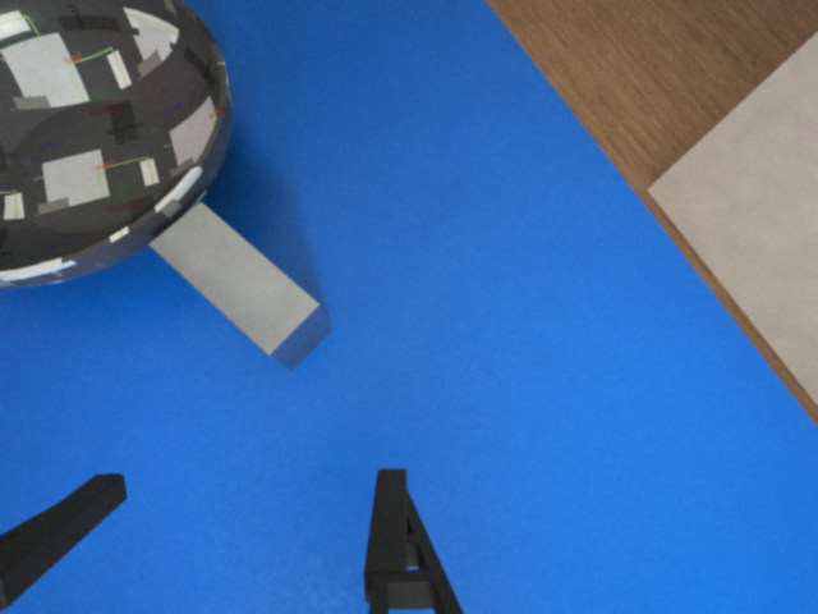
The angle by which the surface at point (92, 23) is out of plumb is 39°.
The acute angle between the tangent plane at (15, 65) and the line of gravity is 53°.
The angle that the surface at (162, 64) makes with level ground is 36°.
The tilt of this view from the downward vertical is 18°.
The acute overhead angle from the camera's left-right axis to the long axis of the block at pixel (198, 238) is 40°.
